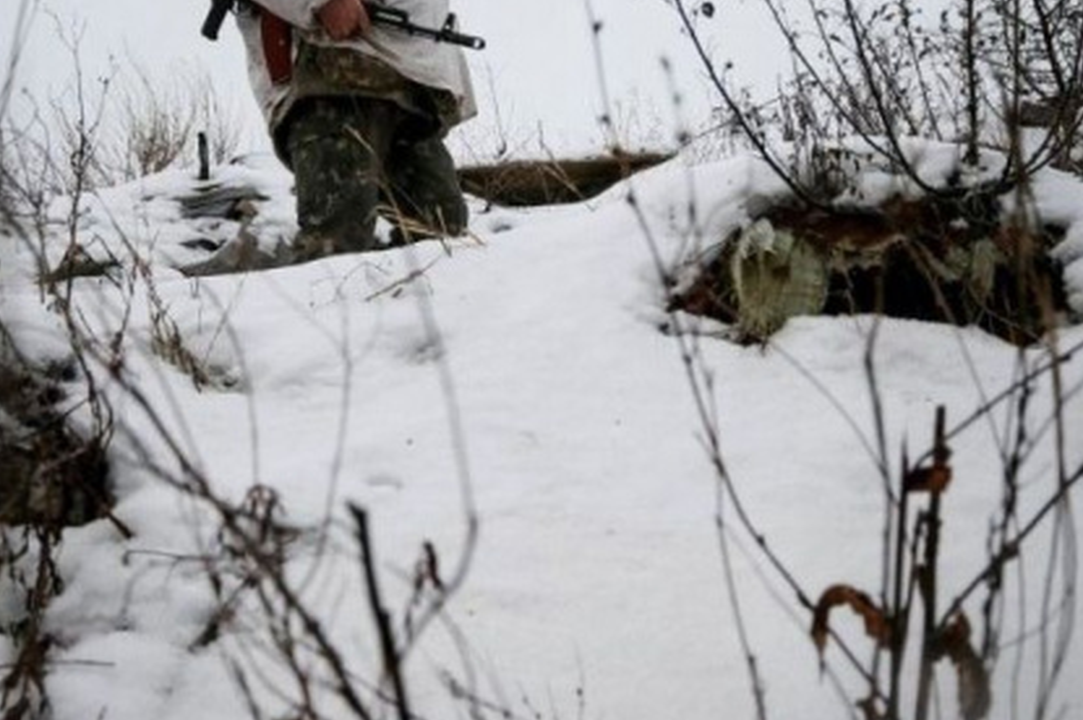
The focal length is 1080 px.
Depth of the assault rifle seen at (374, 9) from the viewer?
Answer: 3.00 m
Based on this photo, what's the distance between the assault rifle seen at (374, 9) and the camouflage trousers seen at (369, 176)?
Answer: 0.46 m
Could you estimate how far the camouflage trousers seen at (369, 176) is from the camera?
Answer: 3.07 m
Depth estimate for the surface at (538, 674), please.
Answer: 1.52 m
